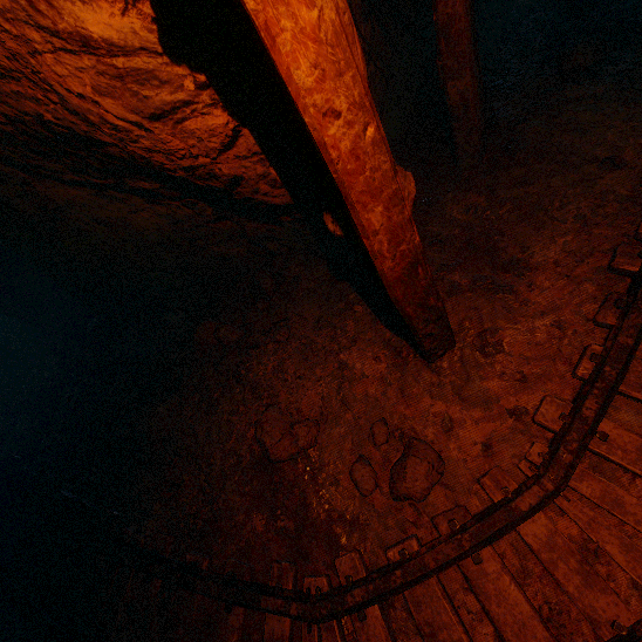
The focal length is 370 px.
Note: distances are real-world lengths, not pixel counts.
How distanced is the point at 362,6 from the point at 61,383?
5436 millimetres

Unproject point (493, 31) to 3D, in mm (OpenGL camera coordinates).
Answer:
(1854, 3122, -4152)

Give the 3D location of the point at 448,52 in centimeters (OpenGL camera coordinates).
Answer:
(90, 191, -272)

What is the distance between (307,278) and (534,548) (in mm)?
2780

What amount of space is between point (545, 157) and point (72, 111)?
11.3ft

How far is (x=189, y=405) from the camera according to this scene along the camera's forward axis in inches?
143

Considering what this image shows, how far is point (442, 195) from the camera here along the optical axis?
143 inches

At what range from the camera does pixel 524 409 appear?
8.45 ft

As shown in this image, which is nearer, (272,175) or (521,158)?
(272,175)

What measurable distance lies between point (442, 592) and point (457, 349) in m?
1.54

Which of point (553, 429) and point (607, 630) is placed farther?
point (553, 429)

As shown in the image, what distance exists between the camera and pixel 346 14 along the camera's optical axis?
3.86 ft

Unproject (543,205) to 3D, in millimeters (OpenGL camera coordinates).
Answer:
(1760, 915, -3066)

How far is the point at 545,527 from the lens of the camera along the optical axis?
7.10ft

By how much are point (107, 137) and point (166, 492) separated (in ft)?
9.62

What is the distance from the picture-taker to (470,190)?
3489 millimetres

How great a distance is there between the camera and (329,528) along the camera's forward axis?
2692mm

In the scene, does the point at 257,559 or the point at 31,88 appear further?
the point at 257,559

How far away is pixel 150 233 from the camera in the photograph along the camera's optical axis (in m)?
3.69

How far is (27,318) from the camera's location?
4.89 m

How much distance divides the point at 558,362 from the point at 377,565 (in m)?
1.83

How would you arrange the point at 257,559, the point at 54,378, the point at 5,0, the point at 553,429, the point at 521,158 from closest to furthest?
the point at 5,0
the point at 553,429
the point at 257,559
the point at 521,158
the point at 54,378

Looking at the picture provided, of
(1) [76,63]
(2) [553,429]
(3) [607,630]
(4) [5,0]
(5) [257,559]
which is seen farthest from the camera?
(5) [257,559]
